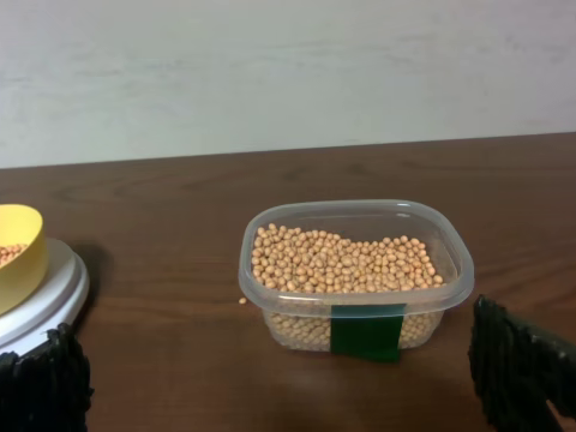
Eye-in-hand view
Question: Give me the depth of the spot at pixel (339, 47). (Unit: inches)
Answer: 21.2 inches.

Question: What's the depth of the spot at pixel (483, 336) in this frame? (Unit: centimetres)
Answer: 9.3 centimetres.

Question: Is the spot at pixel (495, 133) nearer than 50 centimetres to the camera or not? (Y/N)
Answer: N.

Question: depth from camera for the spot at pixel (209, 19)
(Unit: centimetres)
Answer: 51.7 centimetres.

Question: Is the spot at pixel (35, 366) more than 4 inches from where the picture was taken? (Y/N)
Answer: N.

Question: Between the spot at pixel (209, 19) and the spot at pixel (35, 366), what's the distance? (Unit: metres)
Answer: 0.536 metres.

